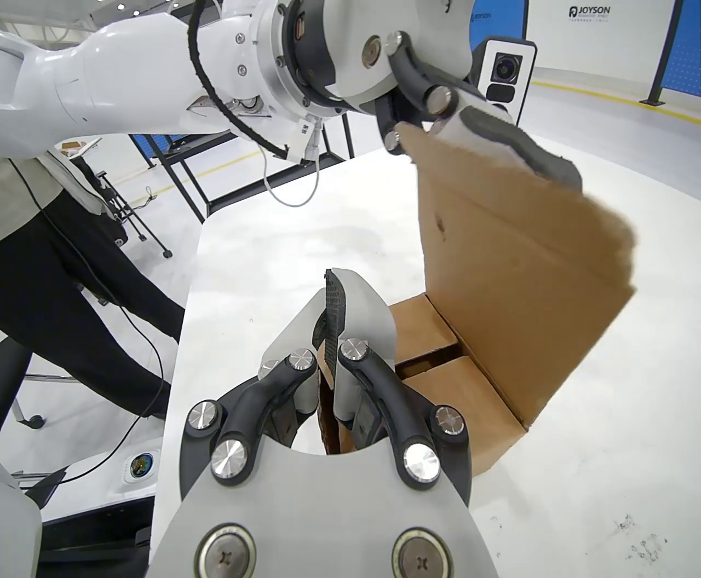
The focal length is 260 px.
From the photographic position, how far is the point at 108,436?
3.242ft

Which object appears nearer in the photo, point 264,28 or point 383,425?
point 383,425

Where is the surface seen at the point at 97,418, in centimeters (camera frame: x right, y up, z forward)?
(-95.7, -55.0, 105.8)

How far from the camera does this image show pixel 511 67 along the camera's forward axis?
0.149m

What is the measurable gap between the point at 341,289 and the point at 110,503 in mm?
738

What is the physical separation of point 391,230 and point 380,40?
241mm

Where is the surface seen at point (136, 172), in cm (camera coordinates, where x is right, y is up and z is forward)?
(-255.9, 147.6, 340.3)

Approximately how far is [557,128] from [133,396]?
2.673 metres

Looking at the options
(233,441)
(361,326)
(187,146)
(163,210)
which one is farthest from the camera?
(163,210)

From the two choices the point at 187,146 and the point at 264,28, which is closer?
the point at 264,28

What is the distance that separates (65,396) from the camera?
1.198 meters

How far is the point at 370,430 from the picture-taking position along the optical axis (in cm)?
7.8

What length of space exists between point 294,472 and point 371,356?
0.036 metres

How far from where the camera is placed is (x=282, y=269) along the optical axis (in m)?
0.341

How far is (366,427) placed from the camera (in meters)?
0.081

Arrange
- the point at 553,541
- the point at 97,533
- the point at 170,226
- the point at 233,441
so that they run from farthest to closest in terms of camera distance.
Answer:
the point at 170,226 > the point at 97,533 > the point at 553,541 > the point at 233,441

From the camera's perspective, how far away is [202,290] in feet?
1.181

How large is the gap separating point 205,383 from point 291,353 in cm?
21.0

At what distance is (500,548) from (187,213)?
8.816 feet

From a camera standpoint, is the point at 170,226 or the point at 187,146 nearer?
the point at 187,146

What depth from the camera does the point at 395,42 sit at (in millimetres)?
91

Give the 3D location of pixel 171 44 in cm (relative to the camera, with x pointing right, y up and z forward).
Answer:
(-10.8, 16.4, 16.8)

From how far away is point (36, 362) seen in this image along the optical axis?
1343mm
